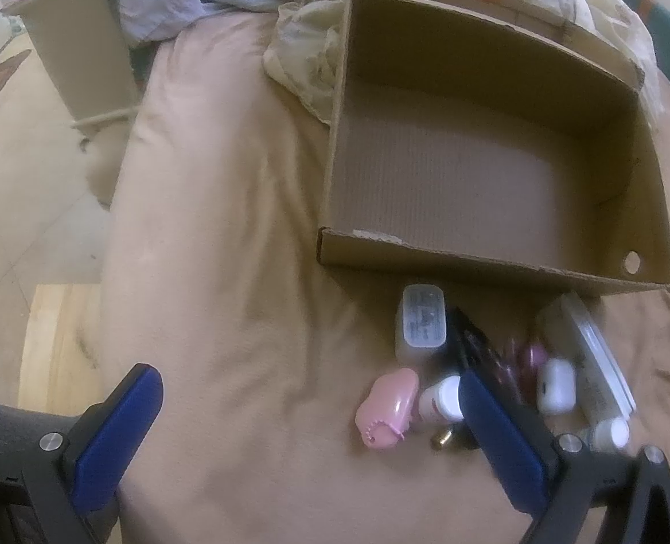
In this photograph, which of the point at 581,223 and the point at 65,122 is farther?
the point at 65,122

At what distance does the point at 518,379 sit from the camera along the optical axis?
0.225 metres

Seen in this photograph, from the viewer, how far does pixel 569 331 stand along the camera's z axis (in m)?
0.226

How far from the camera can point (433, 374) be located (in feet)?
0.746

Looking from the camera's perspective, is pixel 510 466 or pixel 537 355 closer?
pixel 510 466

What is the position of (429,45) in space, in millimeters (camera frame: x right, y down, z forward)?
(77, -175, 227)

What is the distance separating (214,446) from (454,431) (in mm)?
155

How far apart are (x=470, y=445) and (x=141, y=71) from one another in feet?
1.933

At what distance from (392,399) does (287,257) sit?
12.2 cm

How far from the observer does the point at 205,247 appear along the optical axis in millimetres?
250

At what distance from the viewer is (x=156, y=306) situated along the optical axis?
0.228 metres

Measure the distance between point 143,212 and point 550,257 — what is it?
0.352m

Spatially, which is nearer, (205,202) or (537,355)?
(537,355)

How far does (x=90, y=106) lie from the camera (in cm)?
66.5

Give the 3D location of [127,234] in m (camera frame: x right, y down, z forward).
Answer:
(-0.168, -0.030, 0.251)

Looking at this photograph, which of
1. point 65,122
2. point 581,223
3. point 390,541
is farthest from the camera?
point 65,122

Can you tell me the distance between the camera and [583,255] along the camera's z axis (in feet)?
0.904

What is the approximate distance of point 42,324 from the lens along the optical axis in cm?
49.9

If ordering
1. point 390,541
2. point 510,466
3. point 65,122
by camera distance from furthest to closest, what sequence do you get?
1. point 65,122
2. point 390,541
3. point 510,466

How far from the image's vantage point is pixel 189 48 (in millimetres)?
361

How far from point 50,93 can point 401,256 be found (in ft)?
5.298

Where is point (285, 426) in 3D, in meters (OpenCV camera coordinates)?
(-0.030, 0.097, 0.204)

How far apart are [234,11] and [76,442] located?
1.849ft
